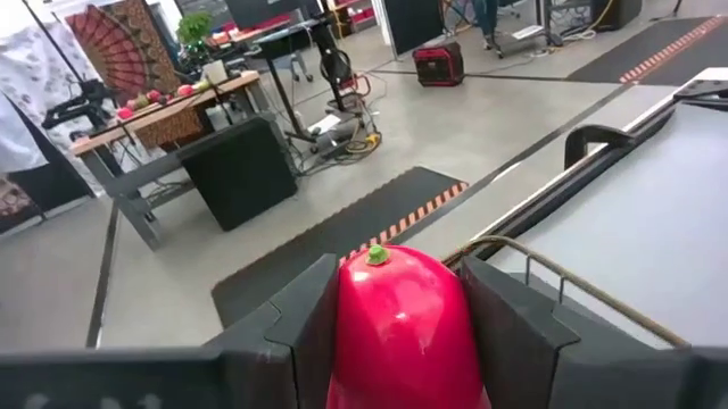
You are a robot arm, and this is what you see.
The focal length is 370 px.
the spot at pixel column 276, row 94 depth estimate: 3.37m
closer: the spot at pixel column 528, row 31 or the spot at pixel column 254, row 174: the spot at pixel column 254, row 174
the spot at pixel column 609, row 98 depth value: 2.42m
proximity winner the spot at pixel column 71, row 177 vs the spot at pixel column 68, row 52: the spot at pixel column 68, row 52
